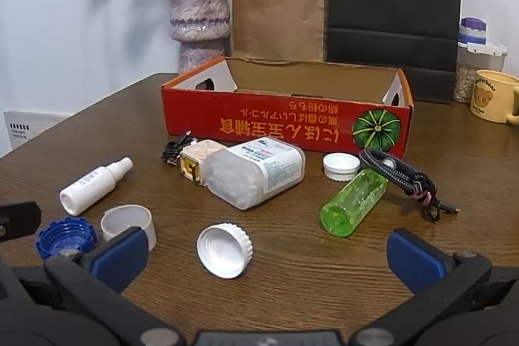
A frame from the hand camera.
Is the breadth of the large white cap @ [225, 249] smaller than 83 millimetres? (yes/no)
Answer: Yes
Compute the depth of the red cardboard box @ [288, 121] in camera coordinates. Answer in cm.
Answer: 45.7 centimetres
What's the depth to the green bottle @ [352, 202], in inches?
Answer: 12.0 inches
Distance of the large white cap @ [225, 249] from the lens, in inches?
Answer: 10.6 inches
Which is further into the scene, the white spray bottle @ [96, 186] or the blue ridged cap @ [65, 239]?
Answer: The white spray bottle
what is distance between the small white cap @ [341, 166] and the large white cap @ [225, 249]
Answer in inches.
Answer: 7.0 inches
